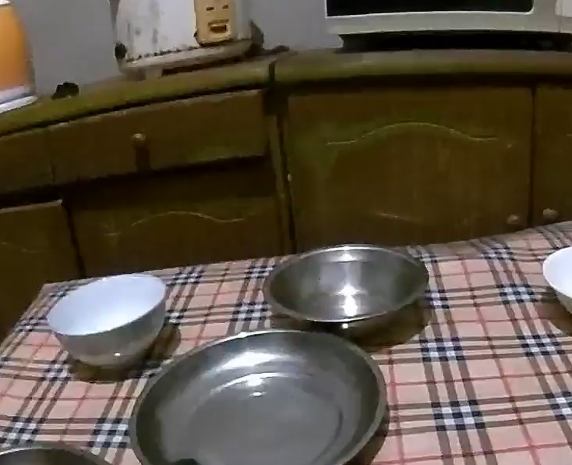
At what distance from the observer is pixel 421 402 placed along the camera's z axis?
46.2cm

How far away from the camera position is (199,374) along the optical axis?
0.526 m

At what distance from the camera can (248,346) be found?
0.539m

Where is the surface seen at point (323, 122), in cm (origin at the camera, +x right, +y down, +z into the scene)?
(5.1, -16.4, 86.0)

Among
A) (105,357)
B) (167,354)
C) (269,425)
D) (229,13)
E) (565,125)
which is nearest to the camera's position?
(269,425)

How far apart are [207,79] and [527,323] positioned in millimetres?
577

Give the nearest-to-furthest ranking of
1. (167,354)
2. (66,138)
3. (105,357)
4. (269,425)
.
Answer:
(269,425) < (105,357) < (167,354) < (66,138)

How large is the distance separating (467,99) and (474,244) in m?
0.221

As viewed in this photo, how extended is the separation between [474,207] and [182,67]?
1.852 feet

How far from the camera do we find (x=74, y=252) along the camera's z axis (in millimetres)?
986

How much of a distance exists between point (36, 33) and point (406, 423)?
4.469 ft

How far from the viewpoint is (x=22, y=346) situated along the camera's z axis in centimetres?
64.1

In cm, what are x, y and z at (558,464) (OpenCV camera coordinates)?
(19.4, 16.5, 36.1)

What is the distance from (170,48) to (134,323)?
62.3cm

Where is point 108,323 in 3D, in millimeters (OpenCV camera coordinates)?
(-194, 91, 607)

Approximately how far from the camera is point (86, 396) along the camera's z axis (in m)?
0.534

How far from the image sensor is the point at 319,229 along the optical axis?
3.004 feet

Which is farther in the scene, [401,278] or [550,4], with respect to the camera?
[550,4]

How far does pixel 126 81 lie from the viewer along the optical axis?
988mm

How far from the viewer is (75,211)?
964mm

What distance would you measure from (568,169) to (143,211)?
2.234 feet

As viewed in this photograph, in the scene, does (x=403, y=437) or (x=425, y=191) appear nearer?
(x=403, y=437)

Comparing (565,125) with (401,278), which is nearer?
(401,278)
